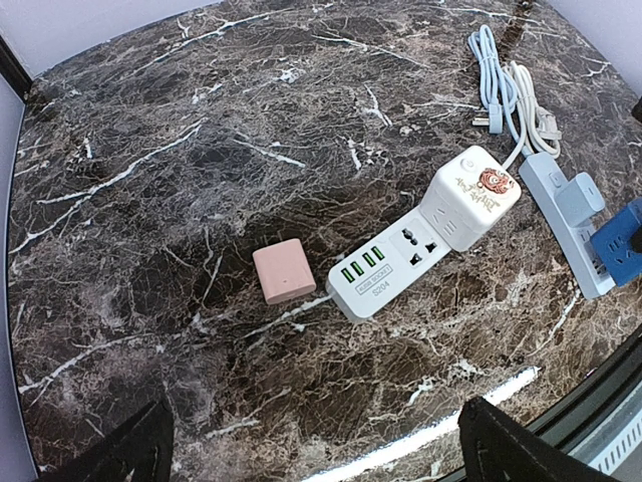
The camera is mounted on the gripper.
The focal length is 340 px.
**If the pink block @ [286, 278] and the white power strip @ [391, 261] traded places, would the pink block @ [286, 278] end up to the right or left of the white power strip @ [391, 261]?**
right

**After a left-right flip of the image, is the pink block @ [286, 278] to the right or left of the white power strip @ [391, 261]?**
right

